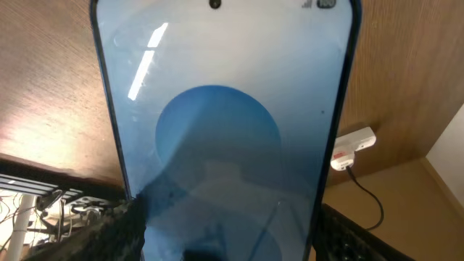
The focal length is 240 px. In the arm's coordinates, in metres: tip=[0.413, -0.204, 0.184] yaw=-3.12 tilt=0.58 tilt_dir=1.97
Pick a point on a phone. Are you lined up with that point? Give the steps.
Phone: pixel (226, 69)
Going straight down, the gripper lands at: (230, 214)
Error right in the picture: about 0.005 m
Error up in the picture: about 0.053 m
Picture right, in the arm's axes = (cos(yaw), sin(yaw)) = (cos(-3.12), sin(-3.12)) = (-1.000, -0.022)
Picture up, in the arm's axes = (-sin(yaw), cos(yaw)) = (0.022, -1.000)
Move = error right * picture right + error up * picture up = 0.005 * (-1.000, -0.022) + 0.053 * (0.022, -1.000) = (-0.004, -0.053) m
Goal = tip + move = (0.413, -0.204) + (-0.004, -0.053) = (0.409, -0.257) m
Length of the move = sqrt((-0.004)^2 + (-0.053)^2) = 0.053 m
Lined up (within 0.02 m)? 0.053 >= 0.02, so no
